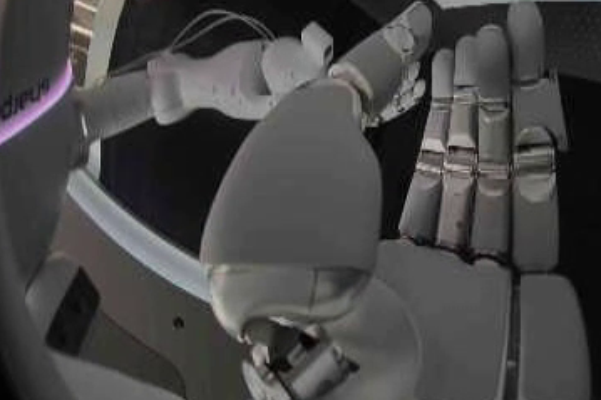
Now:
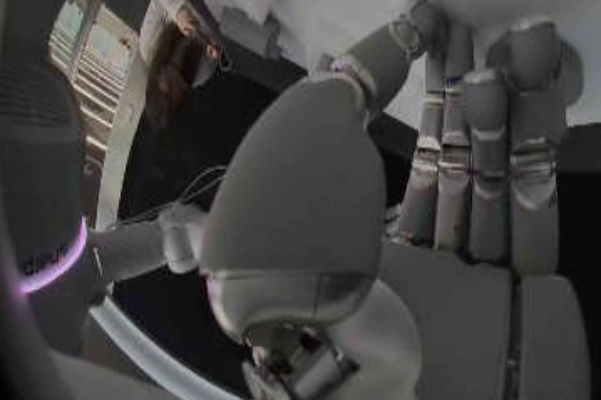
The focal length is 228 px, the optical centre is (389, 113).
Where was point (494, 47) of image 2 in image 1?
out of view
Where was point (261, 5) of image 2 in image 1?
out of view
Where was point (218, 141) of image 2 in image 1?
out of view
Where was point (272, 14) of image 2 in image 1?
out of view
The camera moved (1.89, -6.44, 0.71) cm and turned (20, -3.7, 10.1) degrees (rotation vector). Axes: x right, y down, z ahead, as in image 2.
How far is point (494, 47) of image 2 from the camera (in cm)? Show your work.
Same point in image 1: out of view, so can't triangulate
Estimated depth ≈ 12.8 cm
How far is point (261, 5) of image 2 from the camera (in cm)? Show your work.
Same point in image 1: out of view, so can't triangulate
Estimated depth ≈ 16.1 cm
